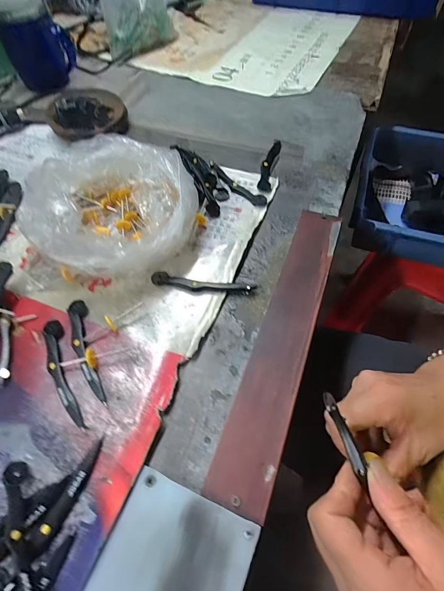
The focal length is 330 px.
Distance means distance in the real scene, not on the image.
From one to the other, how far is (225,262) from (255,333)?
0.297ft

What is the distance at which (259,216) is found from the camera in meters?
0.406

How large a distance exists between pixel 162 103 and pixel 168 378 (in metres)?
0.477

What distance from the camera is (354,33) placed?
0.688m

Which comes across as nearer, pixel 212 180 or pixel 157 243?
pixel 157 243

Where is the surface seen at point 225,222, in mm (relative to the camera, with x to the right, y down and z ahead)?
(4, -89, 405)

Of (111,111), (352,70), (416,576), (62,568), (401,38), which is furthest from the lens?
(401,38)

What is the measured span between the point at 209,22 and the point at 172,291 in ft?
2.289

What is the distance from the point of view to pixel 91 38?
683 mm

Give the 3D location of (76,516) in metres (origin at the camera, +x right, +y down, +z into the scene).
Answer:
(-0.108, 0.164, 0.247)

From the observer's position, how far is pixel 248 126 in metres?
0.511

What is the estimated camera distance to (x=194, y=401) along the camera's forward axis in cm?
29.3

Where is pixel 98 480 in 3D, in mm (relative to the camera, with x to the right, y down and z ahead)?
(-96, 144, 260)

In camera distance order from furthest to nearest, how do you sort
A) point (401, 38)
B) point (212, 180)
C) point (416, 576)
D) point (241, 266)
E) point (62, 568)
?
1. point (401, 38)
2. point (212, 180)
3. point (241, 266)
4. point (62, 568)
5. point (416, 576)

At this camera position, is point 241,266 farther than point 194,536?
Yes

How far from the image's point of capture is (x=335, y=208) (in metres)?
0.413

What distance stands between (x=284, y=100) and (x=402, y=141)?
0.888 feet

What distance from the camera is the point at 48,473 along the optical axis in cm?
26.4

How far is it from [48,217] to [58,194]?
26 mm

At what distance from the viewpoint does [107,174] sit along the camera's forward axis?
0.402 m

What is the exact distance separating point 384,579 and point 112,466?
194 millimetres

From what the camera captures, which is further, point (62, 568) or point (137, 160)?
point (137, 160)

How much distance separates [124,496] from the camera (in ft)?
0.823
